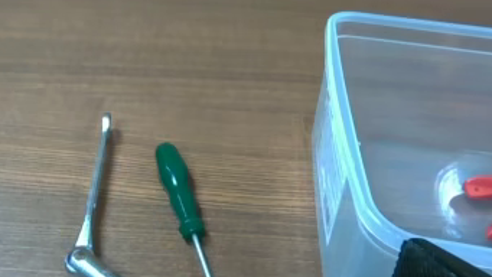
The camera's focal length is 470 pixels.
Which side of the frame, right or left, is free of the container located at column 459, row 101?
left
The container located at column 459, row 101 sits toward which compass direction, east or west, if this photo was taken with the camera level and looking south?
west
